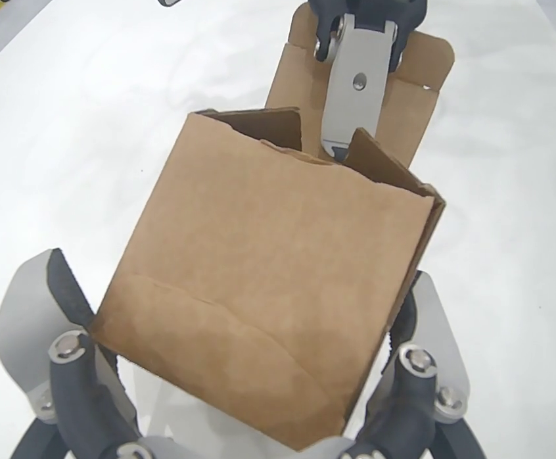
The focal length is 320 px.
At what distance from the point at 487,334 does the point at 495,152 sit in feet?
0.51

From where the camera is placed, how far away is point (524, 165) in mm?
258

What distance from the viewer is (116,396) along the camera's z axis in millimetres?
70

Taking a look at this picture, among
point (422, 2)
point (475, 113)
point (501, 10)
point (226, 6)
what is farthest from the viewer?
point (501, 10)

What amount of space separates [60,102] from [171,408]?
0.27 metres

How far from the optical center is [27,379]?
0.07 m

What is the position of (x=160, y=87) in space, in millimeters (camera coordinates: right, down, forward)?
(-104, -126, 280)

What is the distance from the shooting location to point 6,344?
0.238ft

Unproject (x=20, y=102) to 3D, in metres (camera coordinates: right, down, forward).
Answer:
(-0.230, -0.115, 0.263)

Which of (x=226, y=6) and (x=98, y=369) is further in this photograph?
(x=226, y=6)

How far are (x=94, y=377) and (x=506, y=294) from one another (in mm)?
224

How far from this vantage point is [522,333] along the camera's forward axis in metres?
0.18

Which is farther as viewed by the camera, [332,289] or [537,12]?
[537,12]

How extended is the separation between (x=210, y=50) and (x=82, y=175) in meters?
0.18

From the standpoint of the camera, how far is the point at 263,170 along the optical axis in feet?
0.33

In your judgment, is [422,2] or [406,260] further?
[422,2]

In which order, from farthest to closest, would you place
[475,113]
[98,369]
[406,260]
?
1. [475,113]
2. [406,260]
3. [98,369]

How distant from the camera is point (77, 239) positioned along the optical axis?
19.4cm

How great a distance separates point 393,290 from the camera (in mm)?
93

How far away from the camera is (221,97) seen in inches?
10.91

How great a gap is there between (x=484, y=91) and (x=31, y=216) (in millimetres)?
390

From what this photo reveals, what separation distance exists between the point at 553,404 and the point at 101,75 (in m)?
0.41

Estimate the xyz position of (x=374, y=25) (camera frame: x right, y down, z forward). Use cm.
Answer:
(3.7, -7.9, 13.0)
